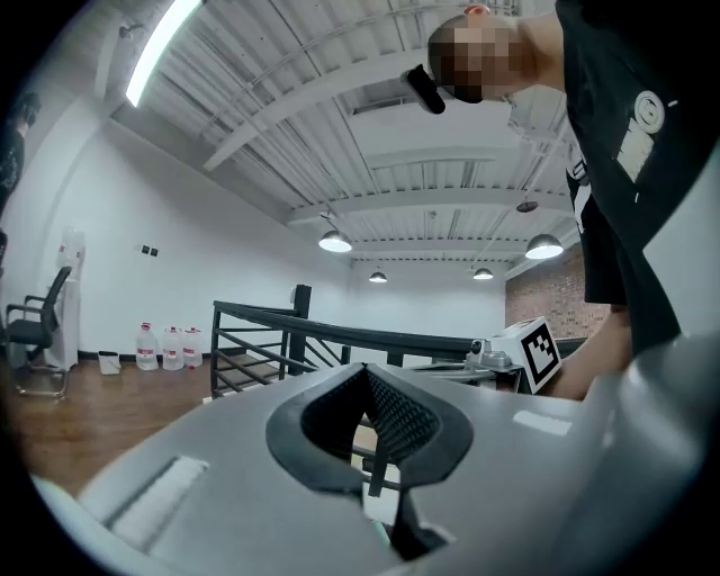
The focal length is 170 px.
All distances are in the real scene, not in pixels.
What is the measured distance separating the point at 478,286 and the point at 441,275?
1227 mm

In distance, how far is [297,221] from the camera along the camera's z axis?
10.553 feet

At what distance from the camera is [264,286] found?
116.63 inches

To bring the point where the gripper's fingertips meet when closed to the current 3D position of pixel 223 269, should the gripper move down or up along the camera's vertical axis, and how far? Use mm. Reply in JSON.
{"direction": "up", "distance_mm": 300}

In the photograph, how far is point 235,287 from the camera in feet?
7.885

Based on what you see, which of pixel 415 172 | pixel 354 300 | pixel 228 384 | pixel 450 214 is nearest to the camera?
pixel 228 384

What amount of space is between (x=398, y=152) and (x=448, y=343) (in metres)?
1.900

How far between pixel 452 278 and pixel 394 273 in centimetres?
189.3

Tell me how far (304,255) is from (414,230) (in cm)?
270.2

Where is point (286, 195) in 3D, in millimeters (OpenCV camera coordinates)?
(-1411, -1680, 2785)

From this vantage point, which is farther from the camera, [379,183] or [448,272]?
[448,272]

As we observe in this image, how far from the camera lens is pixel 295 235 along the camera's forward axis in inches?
142.40

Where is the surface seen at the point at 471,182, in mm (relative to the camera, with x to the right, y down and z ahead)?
(1616, -1518, 2026)

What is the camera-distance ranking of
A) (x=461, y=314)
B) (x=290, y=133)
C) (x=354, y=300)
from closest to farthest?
(x=290, y=133) < (x=461, y=314) < (x=354, y=300)

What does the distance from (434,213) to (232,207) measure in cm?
357.4

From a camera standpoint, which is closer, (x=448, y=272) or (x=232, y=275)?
(x=232, y=275)

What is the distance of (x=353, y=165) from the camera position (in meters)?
2.086

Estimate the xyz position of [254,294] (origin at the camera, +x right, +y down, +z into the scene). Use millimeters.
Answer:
(-1937, 159, 2761)

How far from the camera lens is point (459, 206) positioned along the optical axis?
2190mm

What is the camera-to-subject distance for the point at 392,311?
5.455m

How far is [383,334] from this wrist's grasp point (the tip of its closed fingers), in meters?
0.522

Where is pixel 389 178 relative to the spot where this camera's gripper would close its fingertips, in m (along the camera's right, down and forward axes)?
(0.399, -1.647, 2.152)

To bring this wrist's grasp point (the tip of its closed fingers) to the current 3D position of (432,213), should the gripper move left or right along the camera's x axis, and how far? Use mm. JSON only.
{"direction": "right", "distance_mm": 1353}

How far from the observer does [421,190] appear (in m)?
2.371

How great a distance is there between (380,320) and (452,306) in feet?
7.656

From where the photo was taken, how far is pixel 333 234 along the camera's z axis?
7.791ft

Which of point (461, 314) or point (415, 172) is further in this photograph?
point (461, 314)
